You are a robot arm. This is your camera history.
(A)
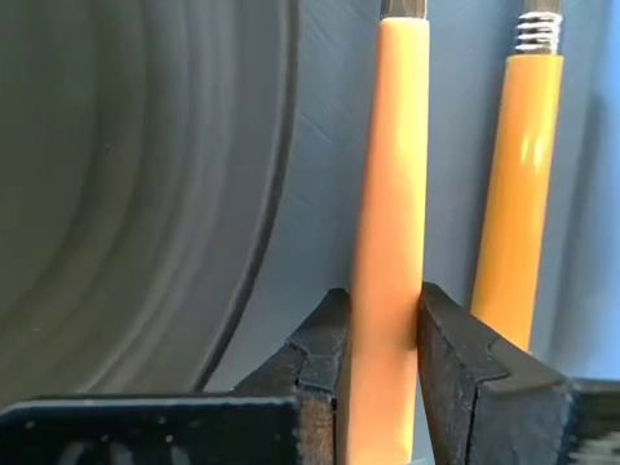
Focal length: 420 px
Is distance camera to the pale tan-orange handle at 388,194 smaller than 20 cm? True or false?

True.

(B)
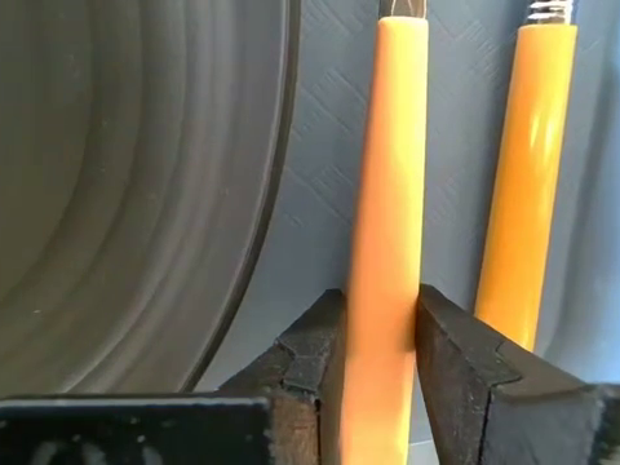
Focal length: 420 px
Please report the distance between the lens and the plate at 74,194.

10.4 cm.

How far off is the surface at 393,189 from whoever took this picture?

9.0 cm.

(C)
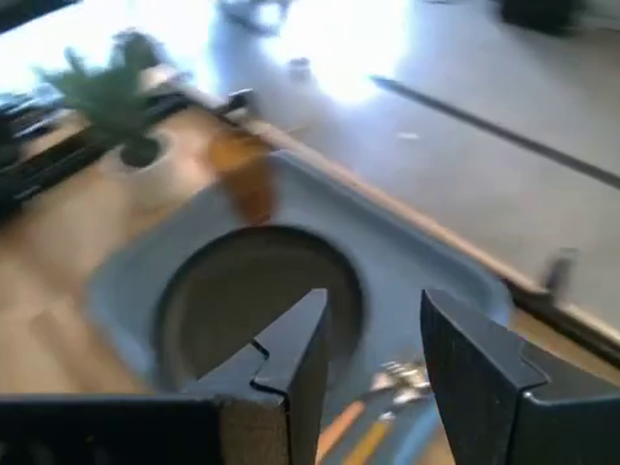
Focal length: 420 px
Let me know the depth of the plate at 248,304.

52.4 cm.

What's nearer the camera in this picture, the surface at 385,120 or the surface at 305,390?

The surface at 305,390.

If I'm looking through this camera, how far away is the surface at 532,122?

194.6 cm.

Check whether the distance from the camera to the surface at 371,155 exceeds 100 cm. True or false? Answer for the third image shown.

True.

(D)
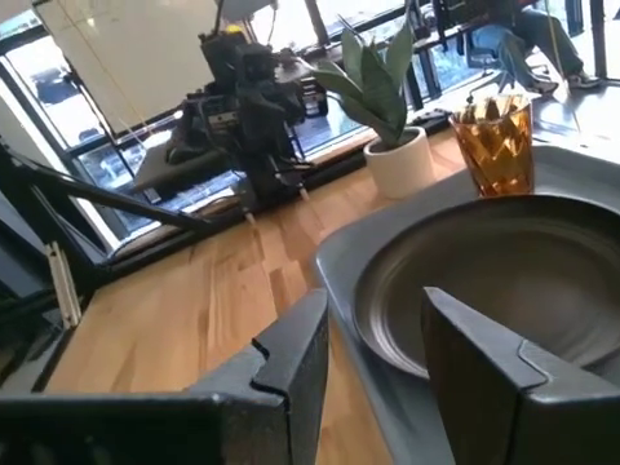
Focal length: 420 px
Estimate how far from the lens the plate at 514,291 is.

36.4 cm.

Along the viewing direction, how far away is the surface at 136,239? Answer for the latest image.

86.6 cm.

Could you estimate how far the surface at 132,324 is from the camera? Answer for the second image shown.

11.7 cm.

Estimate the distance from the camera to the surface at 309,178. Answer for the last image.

80.5 cm.

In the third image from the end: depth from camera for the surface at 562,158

10.7 cm.

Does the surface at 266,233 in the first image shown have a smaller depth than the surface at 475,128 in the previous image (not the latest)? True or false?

True.

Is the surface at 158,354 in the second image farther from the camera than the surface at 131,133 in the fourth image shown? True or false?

False.

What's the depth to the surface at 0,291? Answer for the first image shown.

11.0 cm.

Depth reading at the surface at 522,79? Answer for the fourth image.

288.1 cm.

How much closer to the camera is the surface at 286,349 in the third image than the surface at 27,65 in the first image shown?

2.7 cm.

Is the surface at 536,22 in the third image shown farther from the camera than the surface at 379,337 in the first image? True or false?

True.

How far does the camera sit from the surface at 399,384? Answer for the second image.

9.4 cm.

